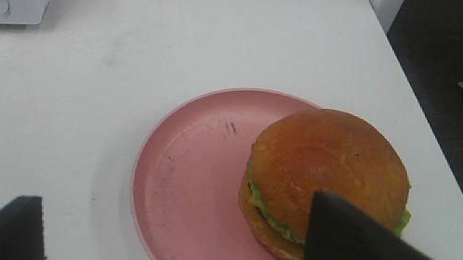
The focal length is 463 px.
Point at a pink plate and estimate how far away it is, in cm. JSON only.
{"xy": [190, 219], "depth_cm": 38.0}
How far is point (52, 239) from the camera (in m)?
0.370
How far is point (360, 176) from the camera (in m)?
0.300
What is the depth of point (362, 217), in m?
0.103
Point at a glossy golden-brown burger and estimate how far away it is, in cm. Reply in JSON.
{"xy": [324, 182], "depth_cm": 30.1}
